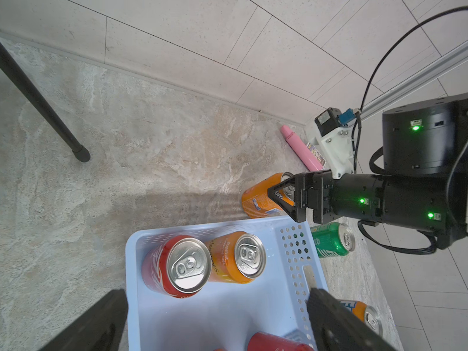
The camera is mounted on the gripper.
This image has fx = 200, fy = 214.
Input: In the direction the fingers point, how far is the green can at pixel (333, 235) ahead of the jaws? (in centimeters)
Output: 23.4 centimeters
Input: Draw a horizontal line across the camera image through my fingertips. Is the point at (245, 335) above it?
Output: no
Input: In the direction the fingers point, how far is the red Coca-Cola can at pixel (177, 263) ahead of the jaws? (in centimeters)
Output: 8.7 centimeters
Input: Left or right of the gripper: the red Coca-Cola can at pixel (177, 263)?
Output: left
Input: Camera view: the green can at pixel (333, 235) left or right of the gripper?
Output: right
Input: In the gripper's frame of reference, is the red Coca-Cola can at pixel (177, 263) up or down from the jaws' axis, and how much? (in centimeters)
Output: 7.5 centimeters down
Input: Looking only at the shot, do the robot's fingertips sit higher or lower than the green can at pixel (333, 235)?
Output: lower
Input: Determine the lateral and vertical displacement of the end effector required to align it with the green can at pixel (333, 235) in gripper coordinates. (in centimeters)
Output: 22.3 centimeters right; 16.8 centimeters down
